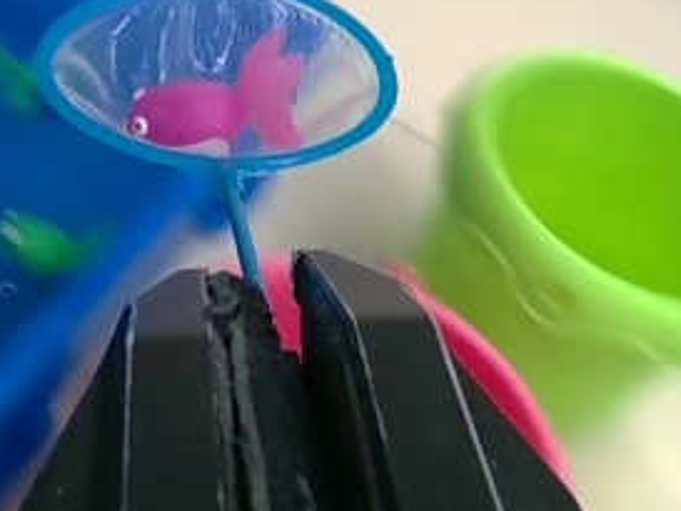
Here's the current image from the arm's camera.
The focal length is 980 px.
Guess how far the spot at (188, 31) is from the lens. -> 0.204 meters
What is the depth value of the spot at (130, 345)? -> 0.070 meters
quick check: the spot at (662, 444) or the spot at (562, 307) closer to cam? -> the spot at (562, 307)
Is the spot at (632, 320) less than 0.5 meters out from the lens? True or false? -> true
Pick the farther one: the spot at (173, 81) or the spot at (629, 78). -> the spot at (629, 78)
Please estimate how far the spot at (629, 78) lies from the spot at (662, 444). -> 0.132 meters
